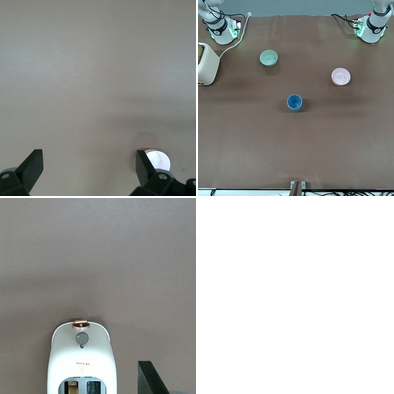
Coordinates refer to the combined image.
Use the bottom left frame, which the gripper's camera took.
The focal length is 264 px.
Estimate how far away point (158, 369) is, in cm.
64.8
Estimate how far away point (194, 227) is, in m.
0.592
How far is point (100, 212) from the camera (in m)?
0.590
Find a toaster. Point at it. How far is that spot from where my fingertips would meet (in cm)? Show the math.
Where the fingertips would meet: at (60, 366), depth ≈ 16.4 cm
Toaster: at (82, 379), depth ≈ 48.7 cm
Forward = object depth - fingertip depth = 48.7 - 16.4 = 32.3 cm
Right of the fingertips ≈ 1.8 cm
Down from the fingertips ≈ 14.2 cm
Total distance = sqrt(forward^2 + right^2 + down^2) = sqrt(32.3^2 + 1.8^2 + 14.2^2) = 35.3 cm
